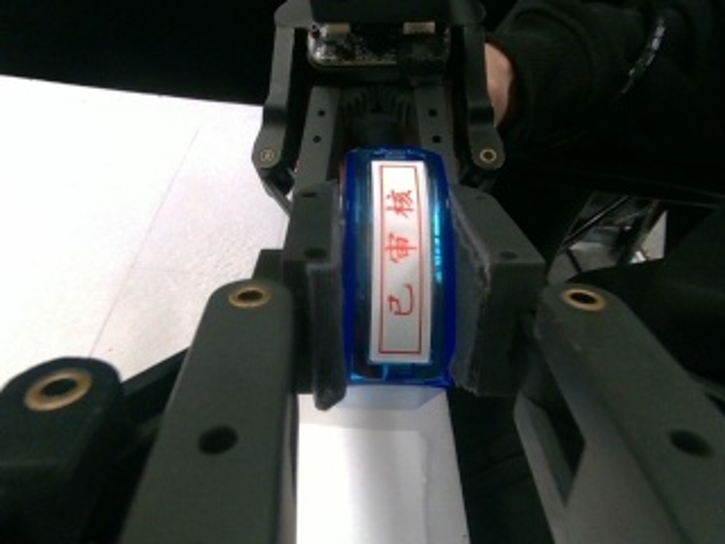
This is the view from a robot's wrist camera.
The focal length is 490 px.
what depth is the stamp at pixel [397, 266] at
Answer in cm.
~10 cm.
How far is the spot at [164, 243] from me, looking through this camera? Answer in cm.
~34 cm.
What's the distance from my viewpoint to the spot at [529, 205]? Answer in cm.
~39 cm.
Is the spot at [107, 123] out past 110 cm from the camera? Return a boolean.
False
